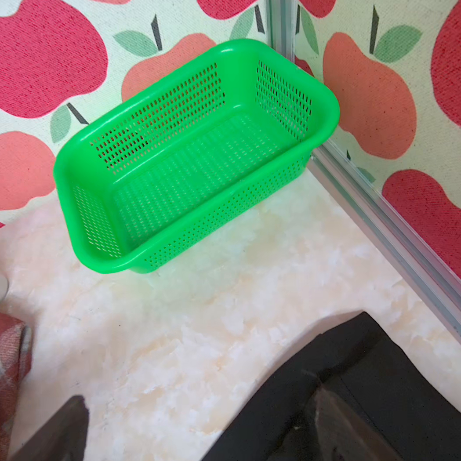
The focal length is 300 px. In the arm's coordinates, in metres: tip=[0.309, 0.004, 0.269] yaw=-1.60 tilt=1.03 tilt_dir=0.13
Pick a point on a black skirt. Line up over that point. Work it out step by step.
Black skirt: pixel (368, 401)
Going straight down, the gripper lands at: (261, 431)
Offset right in the picture ≈ 0.102 m
Offset up in the picture ≈ 0.022 m
Picture right, in the arm's axes = (cos(yaw), sin(yaw)) = (cos(-1.60), sin(-1.60)) = (-0.029, -1.000)
Picture up, in the arm's axes = (-sin(yaw), cos(yaw)) = (1.000, -0.029)
Move = offset right × picture right + offset up × picture up = 0.102 × (-0.029, -1.000) + 0.022 × (1.000, -0.029) = (0.019, -0.103) m
New position = tip + move = (0.309, 0.004) + (0.019, -0.103) = (0.328, -0.099) m
Distance to move = √(0.019² + (-0.103)²) = 0.105 m
Lined up to begin with (within 0.02 m)? 0.105 ≥ 0.02, so no
